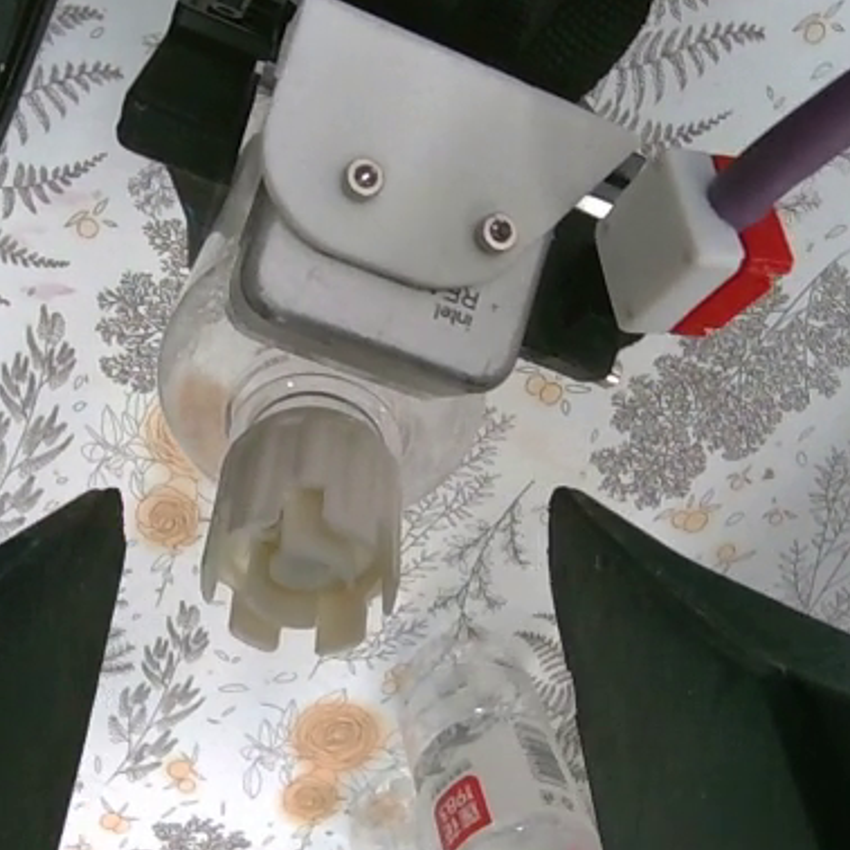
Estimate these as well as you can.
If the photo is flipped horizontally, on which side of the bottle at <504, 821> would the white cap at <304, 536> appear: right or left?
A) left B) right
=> B)
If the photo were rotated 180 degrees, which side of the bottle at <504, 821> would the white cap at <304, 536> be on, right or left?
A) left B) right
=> B)
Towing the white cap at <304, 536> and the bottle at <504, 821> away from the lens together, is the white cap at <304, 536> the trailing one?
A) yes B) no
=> A)
